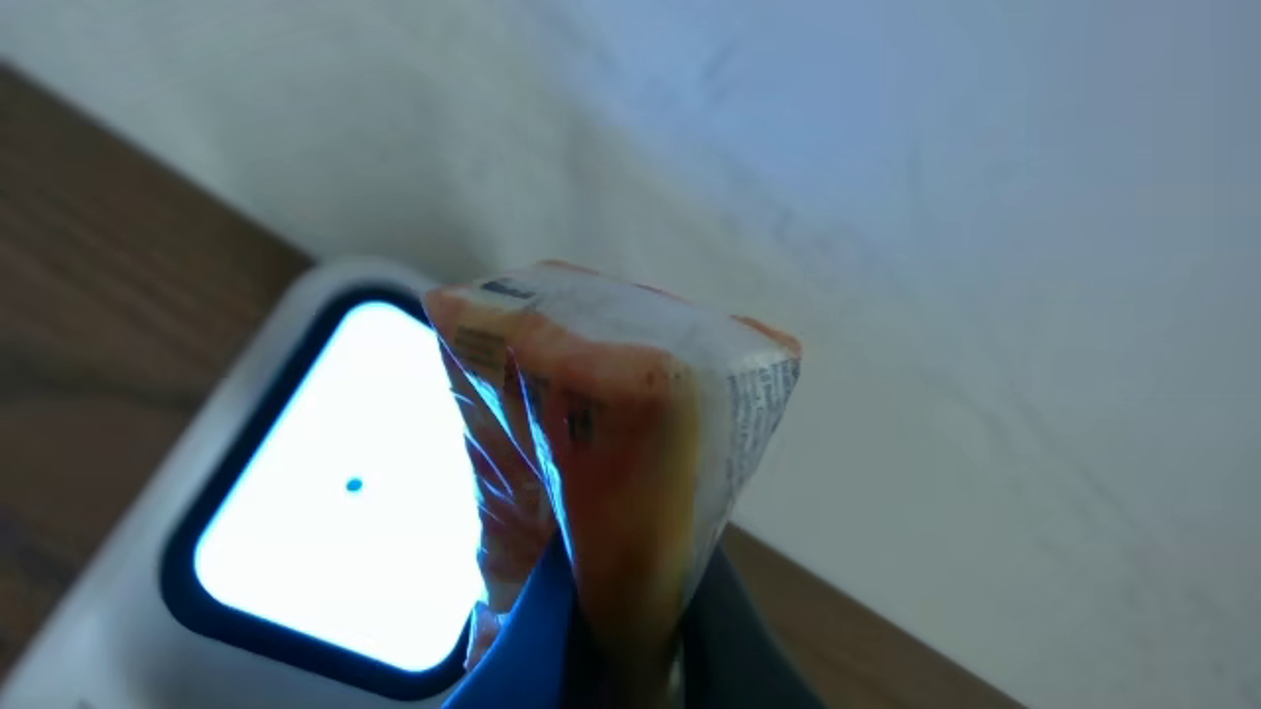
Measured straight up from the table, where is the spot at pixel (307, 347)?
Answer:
83 mm
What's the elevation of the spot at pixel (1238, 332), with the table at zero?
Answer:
226 mm
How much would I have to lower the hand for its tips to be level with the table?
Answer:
154 mm
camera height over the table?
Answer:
230 mm
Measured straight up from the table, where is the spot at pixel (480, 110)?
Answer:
100 mm
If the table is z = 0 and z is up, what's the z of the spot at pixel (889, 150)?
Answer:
181 mm
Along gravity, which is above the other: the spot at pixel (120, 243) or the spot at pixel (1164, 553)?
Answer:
the spot at pixel (1164, 553)
